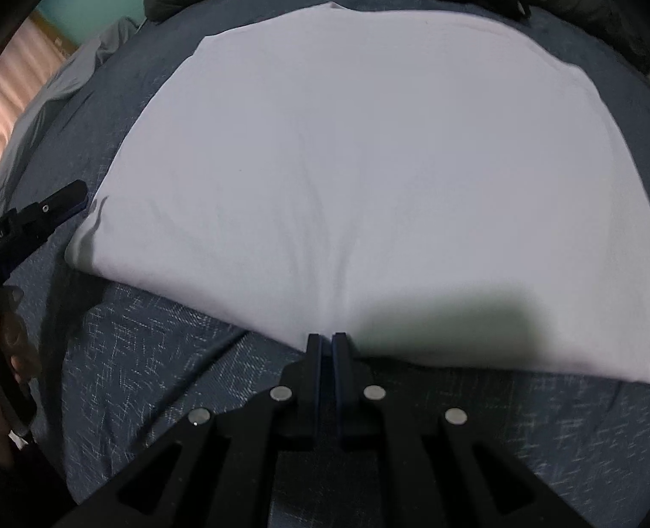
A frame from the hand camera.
### Do you think point (x=267, y=144) or point (x=223, y=366) is closer to the camera?
A) point (x=267, y=144)
B) point (x=223, y=366)
B

### So is point (x=477, y=305) further from the camera than 2.4 inches, would you say?
A) No
B) Yes
B

### How far from point (x=178, y=86) is point (x=267, y=144)?
A) 7 inches
B) 11 inches
A

